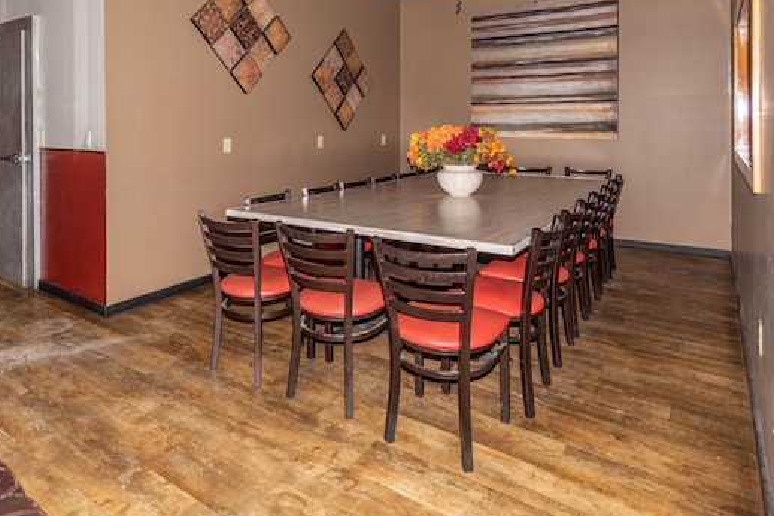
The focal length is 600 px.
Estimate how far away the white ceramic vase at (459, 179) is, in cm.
371.5
